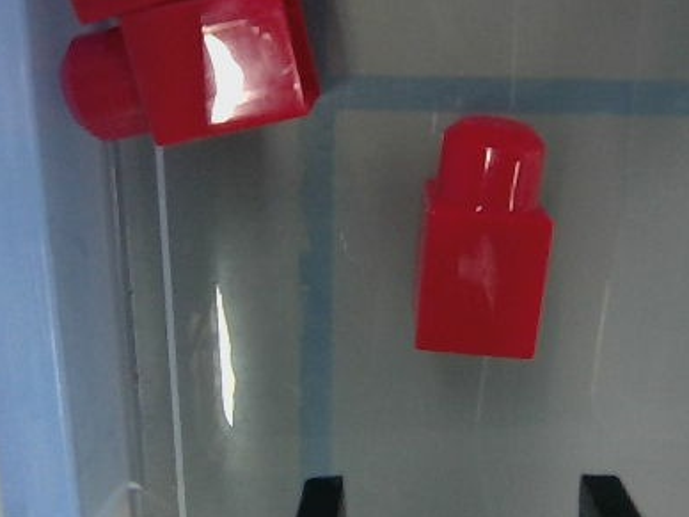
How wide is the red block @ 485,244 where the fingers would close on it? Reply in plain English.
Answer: The red block @ 485,244 is roughly 3.0 centimetres across.
